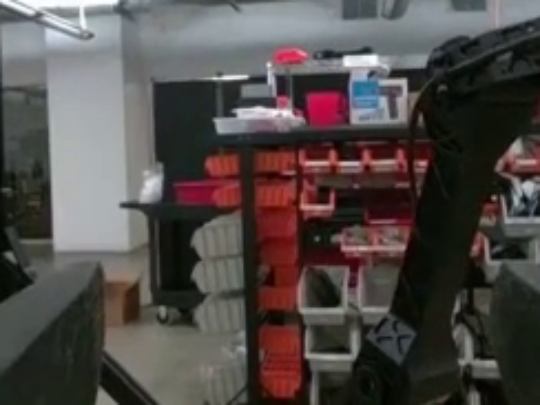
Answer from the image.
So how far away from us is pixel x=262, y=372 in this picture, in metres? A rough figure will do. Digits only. 2.35
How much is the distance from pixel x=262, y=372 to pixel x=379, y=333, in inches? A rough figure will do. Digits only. 71
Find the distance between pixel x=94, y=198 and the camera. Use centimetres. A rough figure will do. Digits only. 503
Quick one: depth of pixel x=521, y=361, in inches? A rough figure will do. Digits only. 4
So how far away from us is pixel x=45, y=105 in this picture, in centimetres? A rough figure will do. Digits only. 503
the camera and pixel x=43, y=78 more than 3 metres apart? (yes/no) yes
